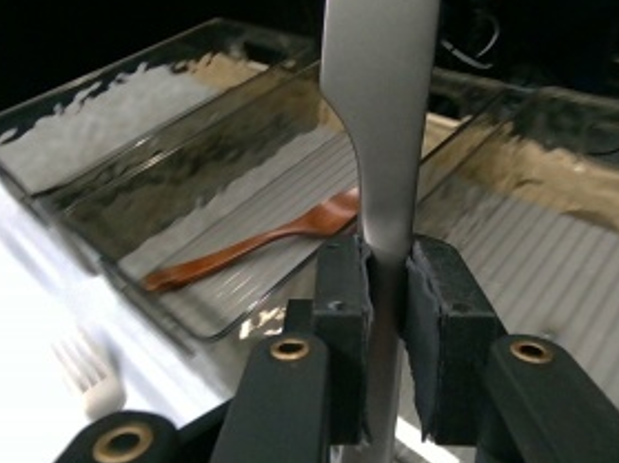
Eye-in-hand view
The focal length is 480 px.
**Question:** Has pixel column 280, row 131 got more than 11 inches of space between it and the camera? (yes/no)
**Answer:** yes

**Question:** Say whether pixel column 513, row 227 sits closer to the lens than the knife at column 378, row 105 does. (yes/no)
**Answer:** no

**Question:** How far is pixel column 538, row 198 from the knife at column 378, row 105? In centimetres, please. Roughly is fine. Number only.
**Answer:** 31

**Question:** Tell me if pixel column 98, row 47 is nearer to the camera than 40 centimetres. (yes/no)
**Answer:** no

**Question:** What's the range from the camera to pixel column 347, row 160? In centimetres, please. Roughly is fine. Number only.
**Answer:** 42

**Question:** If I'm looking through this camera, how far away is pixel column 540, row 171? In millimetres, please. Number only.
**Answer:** 348

